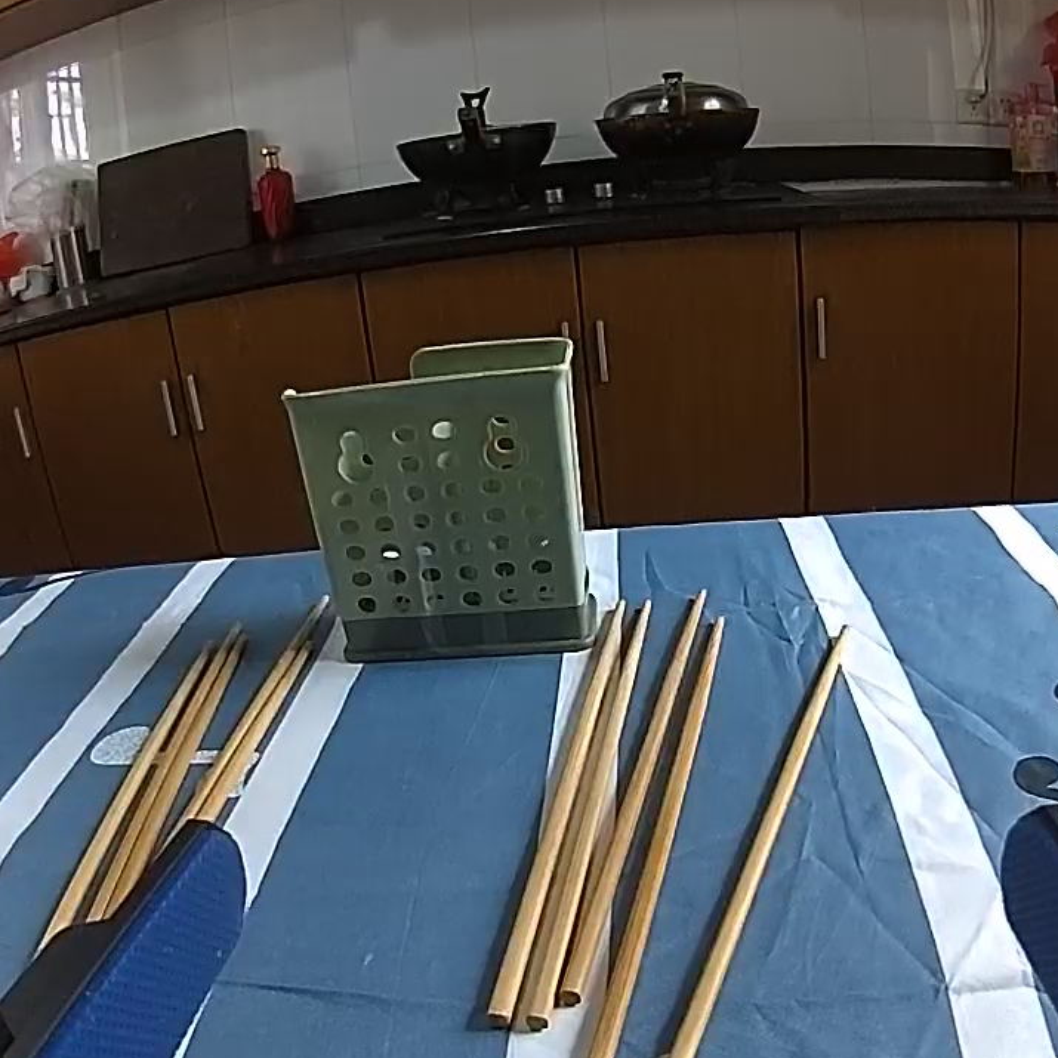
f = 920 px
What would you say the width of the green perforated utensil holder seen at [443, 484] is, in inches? 5.2 inches
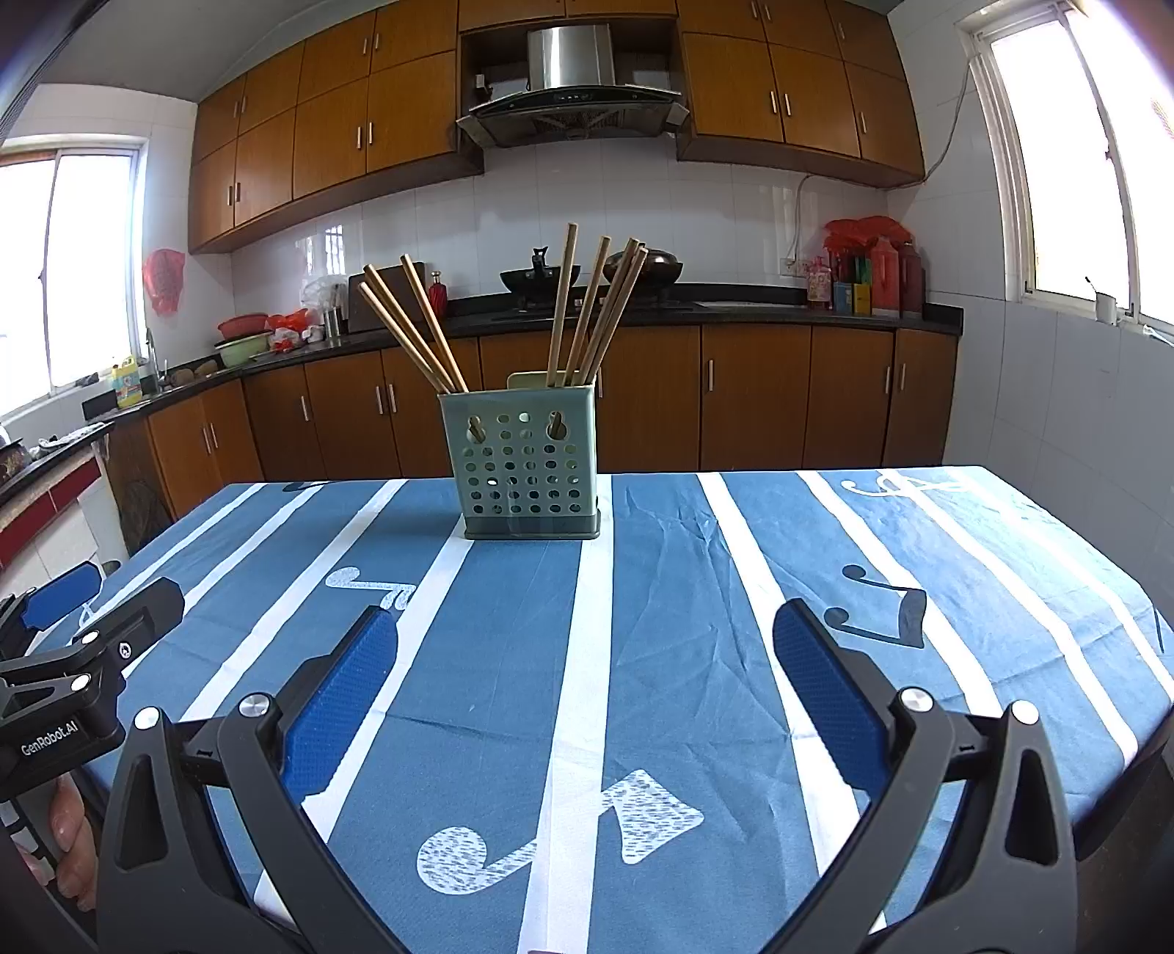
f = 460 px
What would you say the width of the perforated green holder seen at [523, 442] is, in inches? 5.1 inches
